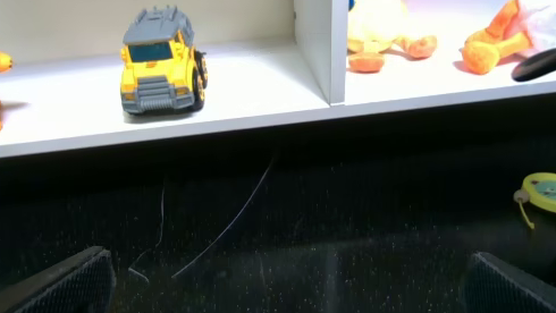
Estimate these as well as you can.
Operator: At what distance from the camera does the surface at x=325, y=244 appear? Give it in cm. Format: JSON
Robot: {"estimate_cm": 30.0}
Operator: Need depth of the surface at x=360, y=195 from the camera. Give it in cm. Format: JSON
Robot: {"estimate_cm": 34.6}
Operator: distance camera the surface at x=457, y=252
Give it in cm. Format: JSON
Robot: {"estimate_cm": 28.6}
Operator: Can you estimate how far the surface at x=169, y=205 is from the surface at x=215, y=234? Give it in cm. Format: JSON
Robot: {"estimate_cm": 6.3}
